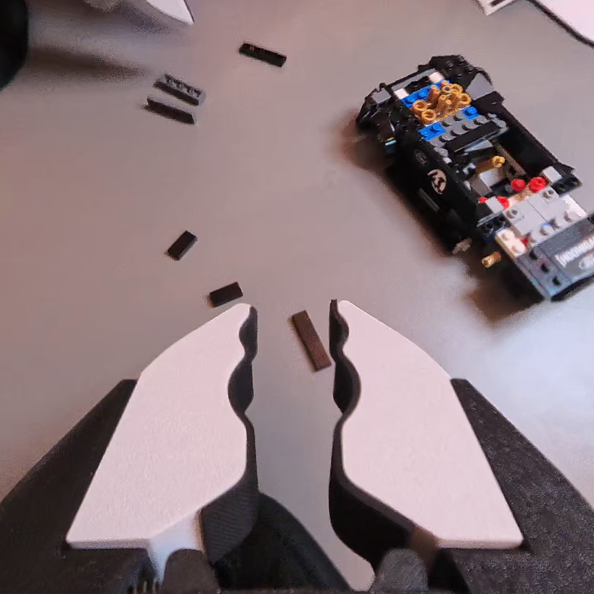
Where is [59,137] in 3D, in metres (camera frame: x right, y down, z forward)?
(-0.146, -0.095, 0.266)

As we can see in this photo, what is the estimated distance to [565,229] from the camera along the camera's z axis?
210 mm

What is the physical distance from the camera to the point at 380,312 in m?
0.218

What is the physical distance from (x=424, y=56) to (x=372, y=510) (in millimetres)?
313

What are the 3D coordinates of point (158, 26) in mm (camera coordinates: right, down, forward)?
(-96, -184, 309)

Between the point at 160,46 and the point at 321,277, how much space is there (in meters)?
0.204

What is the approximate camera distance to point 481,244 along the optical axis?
231 mm

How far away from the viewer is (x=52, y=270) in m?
0.227

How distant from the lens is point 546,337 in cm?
21.3

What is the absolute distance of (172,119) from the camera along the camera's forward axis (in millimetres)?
273

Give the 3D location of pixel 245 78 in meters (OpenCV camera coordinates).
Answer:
(-0.034, -0.140, 0.289)

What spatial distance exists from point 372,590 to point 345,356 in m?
0.054

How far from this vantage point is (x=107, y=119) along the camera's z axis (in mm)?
272

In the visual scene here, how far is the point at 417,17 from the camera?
0.316 meters

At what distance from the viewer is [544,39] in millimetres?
308
